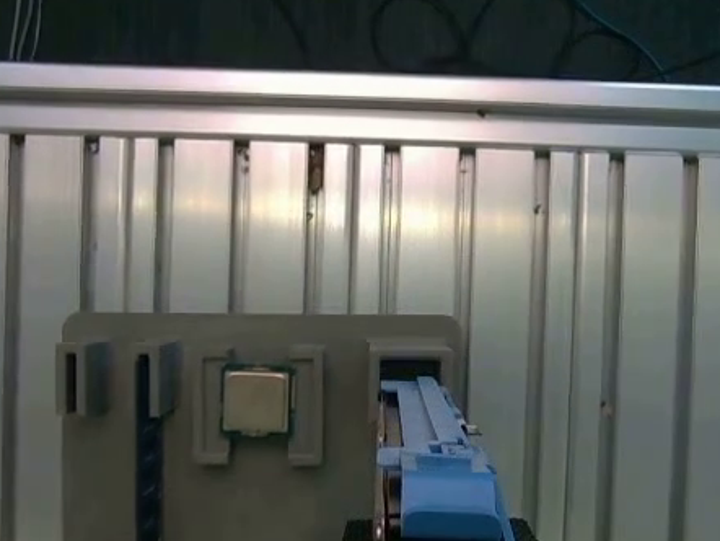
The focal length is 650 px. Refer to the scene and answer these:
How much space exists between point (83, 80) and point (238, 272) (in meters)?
0.131

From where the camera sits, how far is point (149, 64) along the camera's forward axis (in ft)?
4.000

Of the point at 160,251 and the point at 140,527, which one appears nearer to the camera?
the point at 140,527

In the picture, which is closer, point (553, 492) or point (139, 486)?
point (139, 486)

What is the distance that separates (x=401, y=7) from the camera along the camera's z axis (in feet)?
3.948

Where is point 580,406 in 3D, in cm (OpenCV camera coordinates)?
(11.8, 7.3, 33.7)

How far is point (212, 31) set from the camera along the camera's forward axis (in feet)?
3.991

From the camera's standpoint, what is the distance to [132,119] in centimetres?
35.2

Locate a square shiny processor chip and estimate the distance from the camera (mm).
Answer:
(258,400), 321 mm

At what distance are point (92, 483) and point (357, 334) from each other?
158mm

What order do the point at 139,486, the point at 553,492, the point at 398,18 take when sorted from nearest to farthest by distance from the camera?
the point at 139,486 → the point at 553,492 → the point at 398,18

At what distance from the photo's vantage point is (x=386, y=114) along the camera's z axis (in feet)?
1.140

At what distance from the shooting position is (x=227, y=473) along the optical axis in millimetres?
333

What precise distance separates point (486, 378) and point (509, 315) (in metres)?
0.036

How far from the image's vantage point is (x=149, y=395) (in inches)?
12.62

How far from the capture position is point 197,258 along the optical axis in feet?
1.138

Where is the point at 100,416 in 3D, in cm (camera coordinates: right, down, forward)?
(-13.5, 7.6, 33.7)

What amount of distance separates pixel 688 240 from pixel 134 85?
30.7 centimetres
